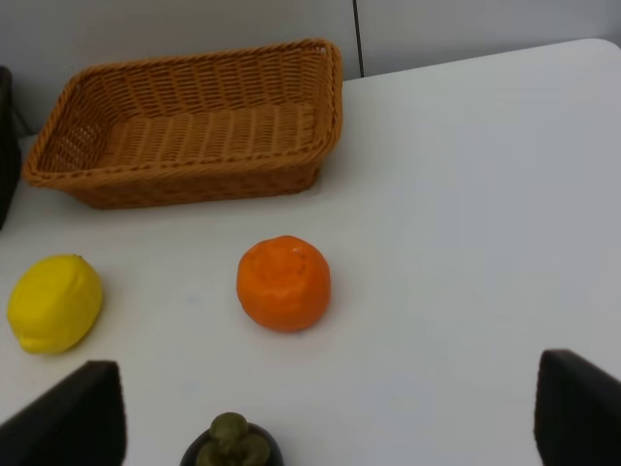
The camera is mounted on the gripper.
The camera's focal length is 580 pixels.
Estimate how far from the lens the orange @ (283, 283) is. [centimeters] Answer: 41.6 centimeters
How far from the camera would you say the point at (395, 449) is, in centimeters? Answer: 37.7 centimeters
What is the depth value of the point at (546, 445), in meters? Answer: 0.115 meters
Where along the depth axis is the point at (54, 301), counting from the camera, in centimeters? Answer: 43.8 centimeters
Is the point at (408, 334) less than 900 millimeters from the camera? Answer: yep
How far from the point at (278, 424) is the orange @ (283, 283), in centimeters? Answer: 9.6 centimeters
